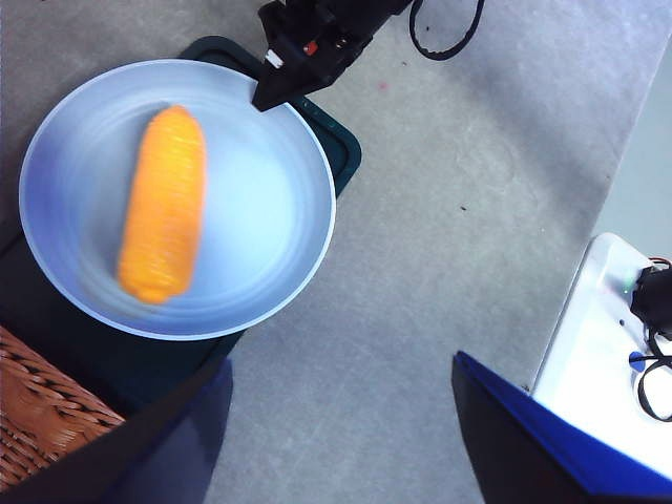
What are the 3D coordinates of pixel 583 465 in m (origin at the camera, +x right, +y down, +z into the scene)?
(0.036, 0.032, 0.073)

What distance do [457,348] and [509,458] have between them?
1.052 feet

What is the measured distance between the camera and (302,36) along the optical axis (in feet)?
1.008

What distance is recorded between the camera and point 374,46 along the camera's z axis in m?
0.456

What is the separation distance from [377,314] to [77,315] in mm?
214

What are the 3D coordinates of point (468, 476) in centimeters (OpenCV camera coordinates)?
(9.7, 17.5, 37.4)

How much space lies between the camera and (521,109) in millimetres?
493

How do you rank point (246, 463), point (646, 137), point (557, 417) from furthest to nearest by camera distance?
point (646, 137), point (246, 463), point (557, 417)

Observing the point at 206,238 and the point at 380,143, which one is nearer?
the point at 206,238

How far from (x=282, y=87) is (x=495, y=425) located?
29.3 centimetres

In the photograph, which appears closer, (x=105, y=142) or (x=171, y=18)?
(x=105, y=142)

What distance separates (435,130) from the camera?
45.2 centimetres

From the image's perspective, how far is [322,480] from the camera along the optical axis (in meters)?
0.339

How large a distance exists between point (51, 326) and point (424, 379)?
0.269 metres

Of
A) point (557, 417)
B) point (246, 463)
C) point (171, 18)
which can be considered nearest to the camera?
point (557, 417)

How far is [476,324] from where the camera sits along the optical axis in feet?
1.348

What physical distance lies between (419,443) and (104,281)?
25.5 cm

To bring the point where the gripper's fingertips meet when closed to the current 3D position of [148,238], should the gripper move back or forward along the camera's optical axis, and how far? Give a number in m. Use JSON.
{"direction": "forward", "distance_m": 0.174}

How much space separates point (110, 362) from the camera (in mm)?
313

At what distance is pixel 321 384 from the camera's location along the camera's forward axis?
356 millimetres

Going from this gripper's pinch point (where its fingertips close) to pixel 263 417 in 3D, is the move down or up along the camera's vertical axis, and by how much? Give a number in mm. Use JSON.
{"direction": "down", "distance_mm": 87}

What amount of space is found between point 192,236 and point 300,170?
0.105 m

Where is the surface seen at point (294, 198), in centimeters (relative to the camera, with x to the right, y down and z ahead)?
(-3.9, -4.3, 37.8)

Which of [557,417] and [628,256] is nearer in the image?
[557,417]

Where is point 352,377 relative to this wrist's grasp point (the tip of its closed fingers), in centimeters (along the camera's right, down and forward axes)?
(0.5, 6.6, 24.1)

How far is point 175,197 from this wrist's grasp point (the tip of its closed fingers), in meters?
0.226

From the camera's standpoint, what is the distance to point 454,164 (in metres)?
0.449
